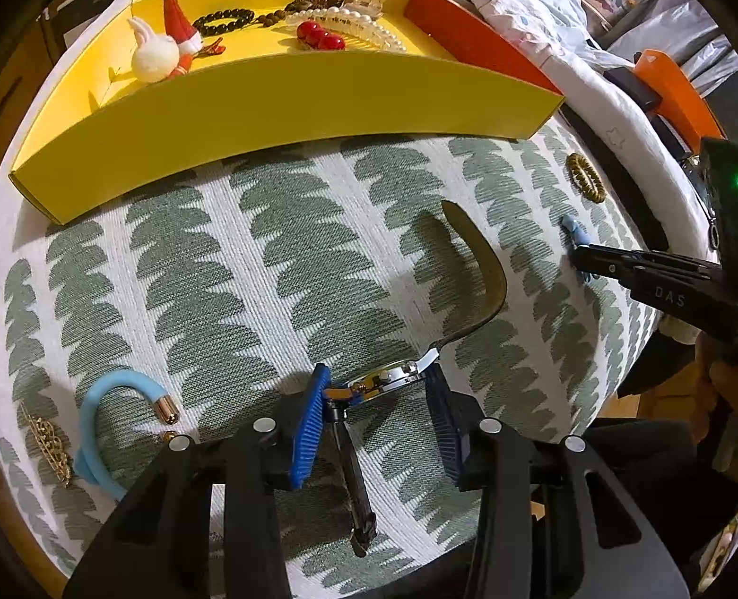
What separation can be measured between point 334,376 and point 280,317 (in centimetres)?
3.6

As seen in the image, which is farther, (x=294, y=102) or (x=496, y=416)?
(x=496, y=416)

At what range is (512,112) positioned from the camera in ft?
0.494

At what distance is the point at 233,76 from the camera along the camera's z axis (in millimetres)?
81

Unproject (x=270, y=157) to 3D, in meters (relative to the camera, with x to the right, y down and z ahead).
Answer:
(-0.056, -0.080, 0.145)

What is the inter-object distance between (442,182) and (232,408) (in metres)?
0.166

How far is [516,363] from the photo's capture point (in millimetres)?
158

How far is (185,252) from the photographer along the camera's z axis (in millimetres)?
121

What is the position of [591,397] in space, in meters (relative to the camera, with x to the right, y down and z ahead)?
(0.179, 0.079, 0.175)

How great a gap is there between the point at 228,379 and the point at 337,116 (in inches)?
5.35

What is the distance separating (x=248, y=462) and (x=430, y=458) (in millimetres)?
100

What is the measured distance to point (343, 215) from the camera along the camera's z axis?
0.148 meters

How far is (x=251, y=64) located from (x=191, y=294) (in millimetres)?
104

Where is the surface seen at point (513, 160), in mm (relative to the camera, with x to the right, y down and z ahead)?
(108, -105, 183)

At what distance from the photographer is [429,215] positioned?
0.522ft

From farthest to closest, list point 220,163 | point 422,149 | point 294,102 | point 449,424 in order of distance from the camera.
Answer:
1. point 422,149
2. point 220,163
3. point 294,102
4. point 449,424

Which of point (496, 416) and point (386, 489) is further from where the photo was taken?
point (496, 416)

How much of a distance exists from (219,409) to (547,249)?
0.737ft

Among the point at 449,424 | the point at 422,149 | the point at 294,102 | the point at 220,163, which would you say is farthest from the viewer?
the point at 422,149

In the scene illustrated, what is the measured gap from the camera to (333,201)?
0.148 m

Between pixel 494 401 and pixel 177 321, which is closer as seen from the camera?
pixel 177 321

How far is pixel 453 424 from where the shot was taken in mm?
79

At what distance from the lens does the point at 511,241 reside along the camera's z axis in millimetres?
172
